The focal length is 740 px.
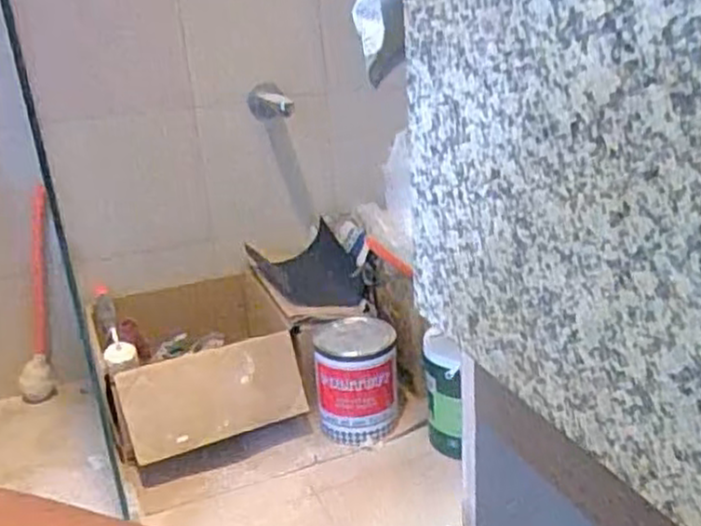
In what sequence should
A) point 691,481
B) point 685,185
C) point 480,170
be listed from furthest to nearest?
point 480,170
point 691,481
point 685,185

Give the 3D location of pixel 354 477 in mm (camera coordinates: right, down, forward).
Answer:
(9, 435, 1490)

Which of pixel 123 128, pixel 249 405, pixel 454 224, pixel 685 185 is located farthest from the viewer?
pixel 123 128

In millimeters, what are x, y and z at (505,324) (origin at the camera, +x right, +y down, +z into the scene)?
(86, 34, 400)

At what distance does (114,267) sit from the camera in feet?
5.613

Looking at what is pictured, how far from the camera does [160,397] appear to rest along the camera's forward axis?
145.0cm

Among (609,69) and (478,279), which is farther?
(478,279)

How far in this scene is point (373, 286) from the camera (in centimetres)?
158.5

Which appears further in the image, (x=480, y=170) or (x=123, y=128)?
(x=123, y=128)

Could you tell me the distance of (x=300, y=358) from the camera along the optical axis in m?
1.537

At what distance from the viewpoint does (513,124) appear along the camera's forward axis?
35.4 cm

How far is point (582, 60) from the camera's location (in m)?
0.299

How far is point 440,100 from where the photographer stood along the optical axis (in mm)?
416

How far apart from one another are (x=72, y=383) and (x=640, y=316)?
1627 millimetres

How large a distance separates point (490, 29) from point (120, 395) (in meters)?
1.246

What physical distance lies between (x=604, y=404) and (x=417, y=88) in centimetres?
21.7

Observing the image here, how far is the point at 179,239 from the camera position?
69.62 inches

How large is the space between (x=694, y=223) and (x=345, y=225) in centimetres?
150.2

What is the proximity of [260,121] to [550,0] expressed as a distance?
148.6 centimetres

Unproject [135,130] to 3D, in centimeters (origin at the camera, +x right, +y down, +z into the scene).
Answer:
(-45.7, -28.3, 164.4)

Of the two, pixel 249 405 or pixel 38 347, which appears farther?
pixel 38 347

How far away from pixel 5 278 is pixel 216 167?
517 millimetres

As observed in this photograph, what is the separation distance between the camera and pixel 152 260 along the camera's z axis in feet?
5.763
